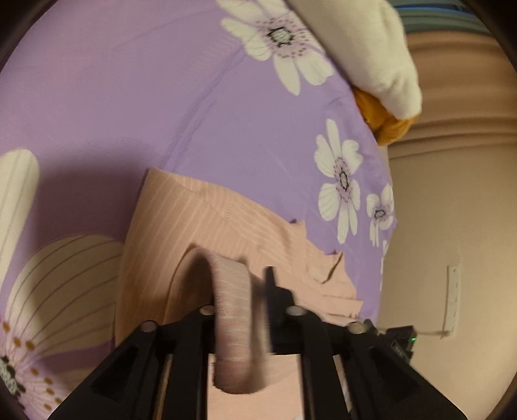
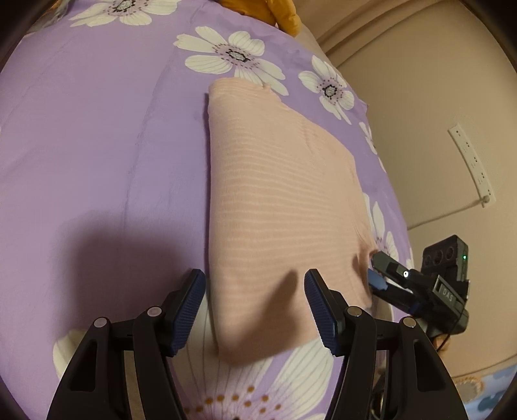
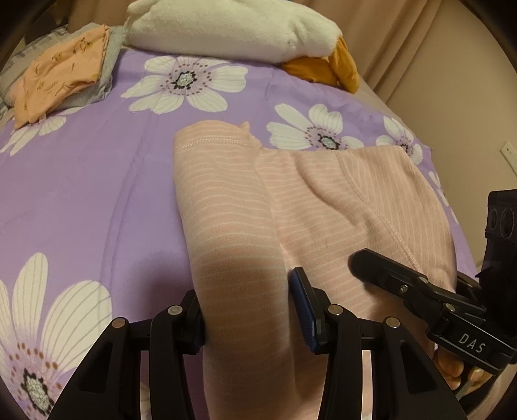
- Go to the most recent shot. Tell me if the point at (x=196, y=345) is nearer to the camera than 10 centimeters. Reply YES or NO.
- YES
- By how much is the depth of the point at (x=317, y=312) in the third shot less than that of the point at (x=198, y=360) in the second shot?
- 2.0 centimeters
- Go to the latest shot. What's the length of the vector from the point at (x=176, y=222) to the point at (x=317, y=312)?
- ~13.4 centimeters
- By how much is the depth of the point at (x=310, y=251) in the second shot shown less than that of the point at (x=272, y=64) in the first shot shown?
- 7.2 centimeters
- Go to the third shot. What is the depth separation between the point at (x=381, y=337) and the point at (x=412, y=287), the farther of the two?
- ~2.3 centimeters
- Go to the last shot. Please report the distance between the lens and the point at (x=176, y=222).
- ~16.3 centimeters
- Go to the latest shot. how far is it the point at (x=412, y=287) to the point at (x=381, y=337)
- ~4.5 centimeters
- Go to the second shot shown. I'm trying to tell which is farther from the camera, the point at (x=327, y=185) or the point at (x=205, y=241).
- the point at (x=327, y=185)
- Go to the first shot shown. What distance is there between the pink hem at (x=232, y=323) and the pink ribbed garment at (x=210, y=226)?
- ~6.2 centimeters
